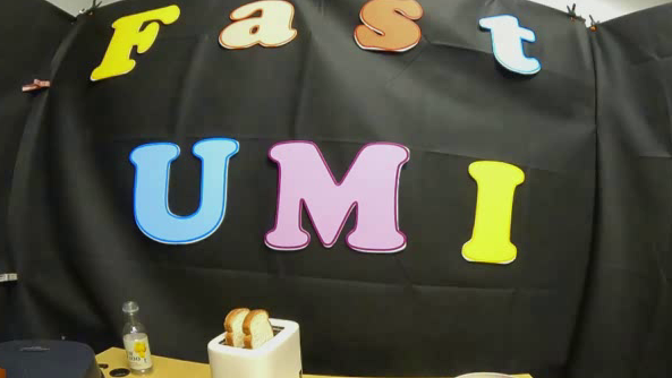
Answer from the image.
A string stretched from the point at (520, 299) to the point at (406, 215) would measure 44 cm.
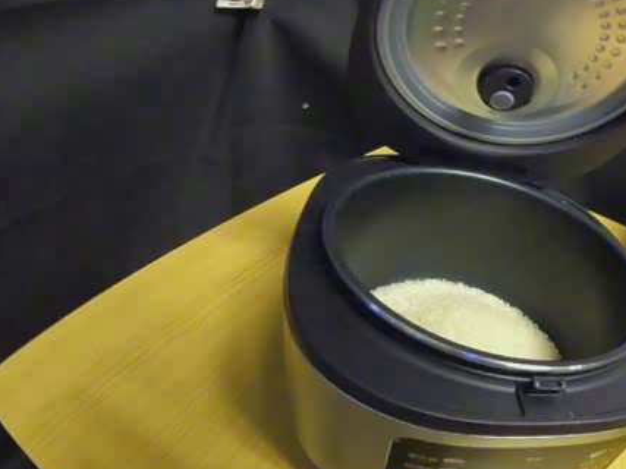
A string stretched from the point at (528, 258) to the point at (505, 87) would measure 15 cm.
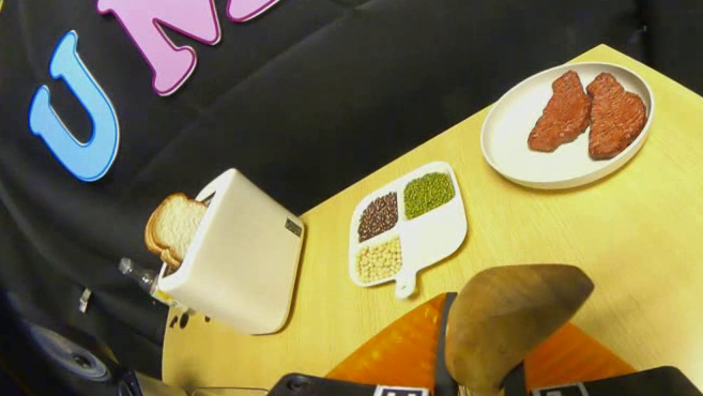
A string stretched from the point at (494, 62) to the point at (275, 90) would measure 41 cm.
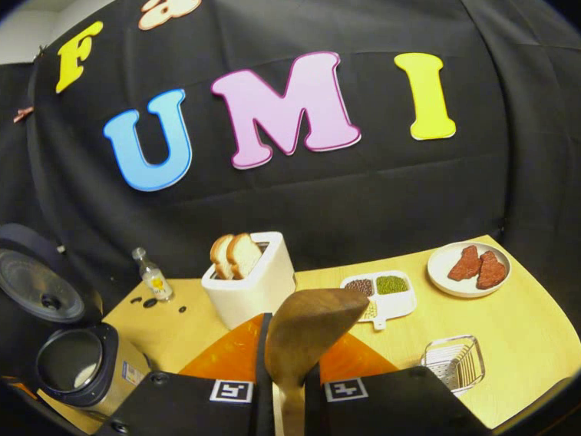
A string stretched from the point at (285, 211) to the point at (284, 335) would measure 65 cm.
